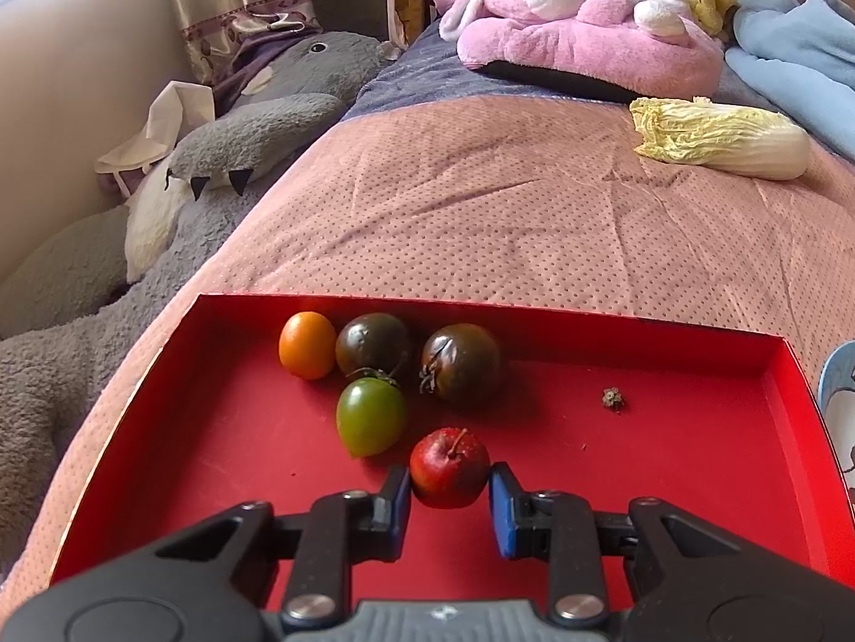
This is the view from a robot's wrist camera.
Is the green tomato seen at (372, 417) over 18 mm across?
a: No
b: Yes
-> b
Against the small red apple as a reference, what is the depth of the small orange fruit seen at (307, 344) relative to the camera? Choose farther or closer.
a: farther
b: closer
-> a
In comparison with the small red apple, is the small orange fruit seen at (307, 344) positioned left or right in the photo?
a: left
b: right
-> a
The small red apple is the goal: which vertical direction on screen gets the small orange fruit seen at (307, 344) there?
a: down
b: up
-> a
